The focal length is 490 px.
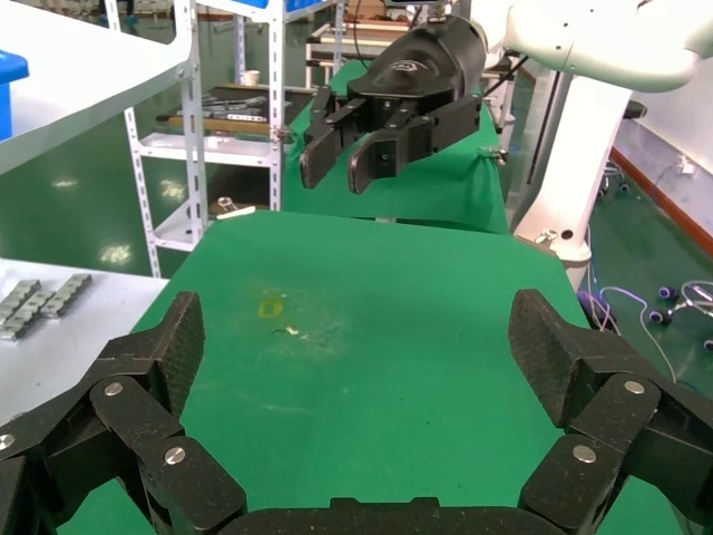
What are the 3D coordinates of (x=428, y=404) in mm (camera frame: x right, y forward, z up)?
(80, 552, -154)

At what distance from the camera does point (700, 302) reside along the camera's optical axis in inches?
92.83

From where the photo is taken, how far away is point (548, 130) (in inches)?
76.99

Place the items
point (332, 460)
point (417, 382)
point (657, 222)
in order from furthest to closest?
point (657, 222)
point (417, 382)
point (332, 460)

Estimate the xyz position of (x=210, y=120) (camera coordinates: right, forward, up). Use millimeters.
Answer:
(-512, 1660, 511)

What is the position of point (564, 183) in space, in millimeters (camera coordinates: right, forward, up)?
(811, 1965, 330)

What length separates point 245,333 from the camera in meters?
0.619

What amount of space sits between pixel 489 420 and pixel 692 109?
367.4cm

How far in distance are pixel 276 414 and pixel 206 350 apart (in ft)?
0.439

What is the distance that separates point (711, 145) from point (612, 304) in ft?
4.830

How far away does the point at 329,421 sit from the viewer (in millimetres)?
515

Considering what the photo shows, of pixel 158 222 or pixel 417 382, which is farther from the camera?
pixel 158 222

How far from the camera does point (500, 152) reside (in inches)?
55.43

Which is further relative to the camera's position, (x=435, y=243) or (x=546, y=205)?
(x=546, y=205)

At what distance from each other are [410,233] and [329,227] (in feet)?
0.485

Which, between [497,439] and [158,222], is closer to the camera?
[497,439]

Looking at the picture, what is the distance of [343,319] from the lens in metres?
0.664

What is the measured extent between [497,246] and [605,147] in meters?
1.270

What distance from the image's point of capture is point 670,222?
10.985ft

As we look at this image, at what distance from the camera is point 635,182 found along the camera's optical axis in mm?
3859

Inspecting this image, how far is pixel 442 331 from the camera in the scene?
0.660 meters

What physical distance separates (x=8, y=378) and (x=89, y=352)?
11.4 cm

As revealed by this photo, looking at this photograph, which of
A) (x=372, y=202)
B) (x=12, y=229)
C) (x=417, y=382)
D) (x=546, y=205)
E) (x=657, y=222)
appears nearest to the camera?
(x=417, y=382)
